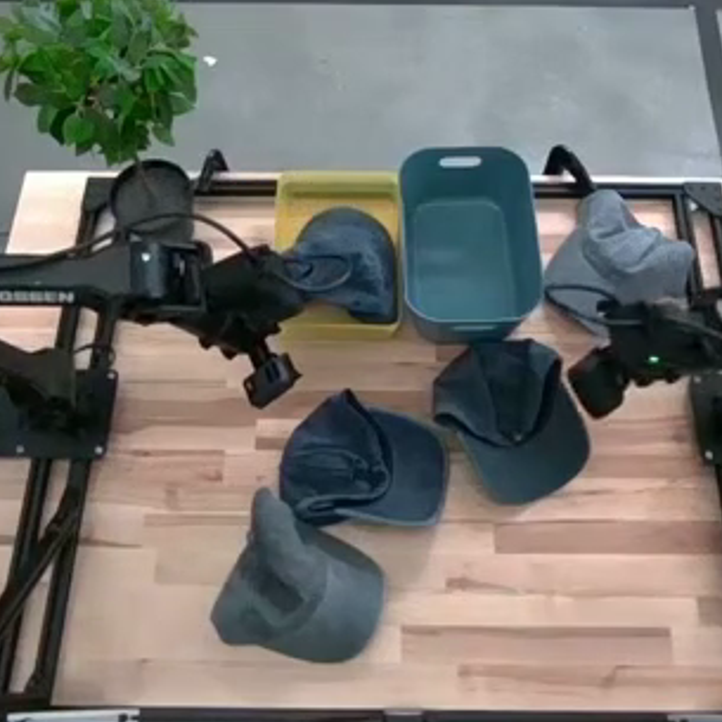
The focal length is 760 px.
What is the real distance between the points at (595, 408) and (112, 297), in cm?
50.3
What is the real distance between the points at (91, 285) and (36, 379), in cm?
25.4
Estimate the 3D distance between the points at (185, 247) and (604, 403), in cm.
46.7
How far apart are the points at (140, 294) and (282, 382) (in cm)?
18.9
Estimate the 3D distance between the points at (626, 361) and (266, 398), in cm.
40.0
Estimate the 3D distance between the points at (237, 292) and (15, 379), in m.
0.31
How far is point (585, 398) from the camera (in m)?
0.81
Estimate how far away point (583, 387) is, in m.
0.81
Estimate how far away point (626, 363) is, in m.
0.84
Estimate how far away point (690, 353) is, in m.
0.73
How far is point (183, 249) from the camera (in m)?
0.76
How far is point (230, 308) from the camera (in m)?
0.76
